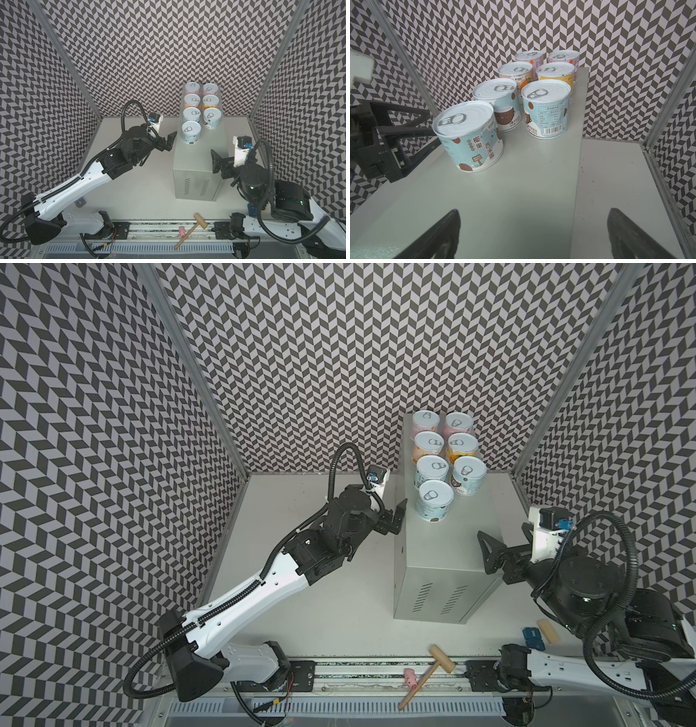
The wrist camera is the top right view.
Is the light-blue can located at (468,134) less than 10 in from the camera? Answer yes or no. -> yes
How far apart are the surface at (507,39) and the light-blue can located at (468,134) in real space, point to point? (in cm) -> Around 54.0 cm, point to point.
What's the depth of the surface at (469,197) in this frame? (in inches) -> The surface at (469,197) sits about 6.8 in away.
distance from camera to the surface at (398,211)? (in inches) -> It's 6.9 in away.
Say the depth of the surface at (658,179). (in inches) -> Its depth is about 20.3 in.
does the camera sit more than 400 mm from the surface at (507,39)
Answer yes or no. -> yes
